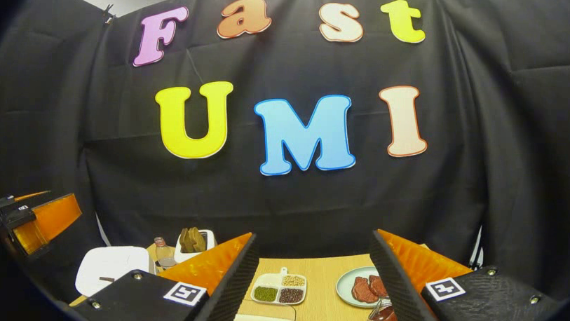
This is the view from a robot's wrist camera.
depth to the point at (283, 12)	76.2cm
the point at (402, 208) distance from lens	80.1cm
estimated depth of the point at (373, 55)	77.1cm
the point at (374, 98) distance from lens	78.2cm
